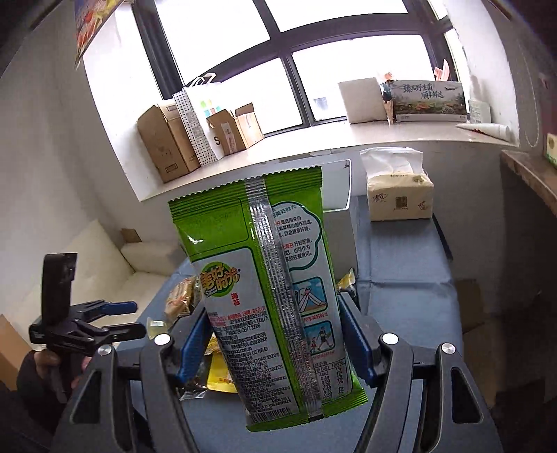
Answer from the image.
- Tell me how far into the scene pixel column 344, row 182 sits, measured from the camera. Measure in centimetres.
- 41.7 cm.
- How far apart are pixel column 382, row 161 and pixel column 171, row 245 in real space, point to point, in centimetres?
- 94.9 cm.
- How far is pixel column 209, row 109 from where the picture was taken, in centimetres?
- 86.3 cm.
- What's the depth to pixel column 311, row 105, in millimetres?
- 892 mm.
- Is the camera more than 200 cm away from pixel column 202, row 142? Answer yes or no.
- No.
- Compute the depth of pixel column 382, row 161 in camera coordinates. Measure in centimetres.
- 36.2 cm.
